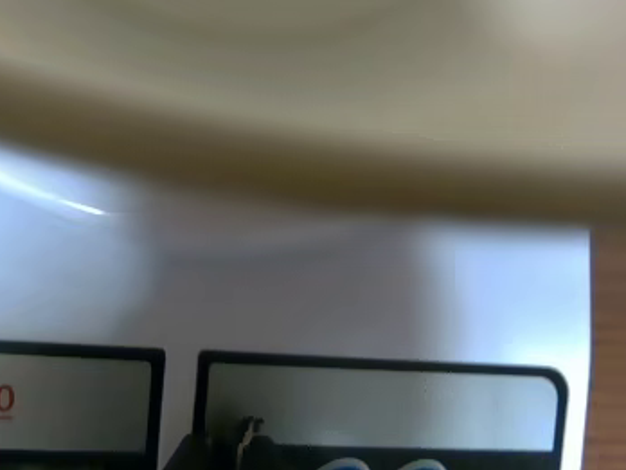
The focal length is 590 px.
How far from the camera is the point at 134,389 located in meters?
0.089

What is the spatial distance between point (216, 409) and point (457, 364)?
1.68 inches

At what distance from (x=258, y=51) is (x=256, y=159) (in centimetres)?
2.1

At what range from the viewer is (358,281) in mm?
102

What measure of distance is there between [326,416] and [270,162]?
44 millimetres

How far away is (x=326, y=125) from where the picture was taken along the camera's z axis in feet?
0.350

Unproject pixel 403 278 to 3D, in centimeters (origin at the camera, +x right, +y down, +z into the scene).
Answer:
(1.5, 0.8, 10.4)

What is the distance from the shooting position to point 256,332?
0.096 metres

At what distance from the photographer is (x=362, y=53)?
0.115 m

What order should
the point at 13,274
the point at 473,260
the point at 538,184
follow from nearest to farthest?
1. the point at 13,274
2. the point at 473,260
3. the point at 538,184

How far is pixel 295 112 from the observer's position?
106 millimetres

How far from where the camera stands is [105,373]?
0.289 feet

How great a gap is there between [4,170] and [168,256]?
0.030m

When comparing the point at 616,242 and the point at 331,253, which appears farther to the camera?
the point at 616,242

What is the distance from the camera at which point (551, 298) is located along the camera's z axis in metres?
0.112

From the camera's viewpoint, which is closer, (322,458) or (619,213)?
(322,458)

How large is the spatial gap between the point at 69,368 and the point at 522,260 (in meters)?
0.081

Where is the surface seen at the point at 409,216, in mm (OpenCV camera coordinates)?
(17, -3, 108)

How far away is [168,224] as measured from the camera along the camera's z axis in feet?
0.310

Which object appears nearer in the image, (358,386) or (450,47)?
(358,386)

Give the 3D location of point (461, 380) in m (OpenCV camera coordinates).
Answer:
(0.025, 0.026, 0.105)

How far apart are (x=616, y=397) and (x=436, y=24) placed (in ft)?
0.298

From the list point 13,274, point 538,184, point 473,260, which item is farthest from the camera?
point 538,184
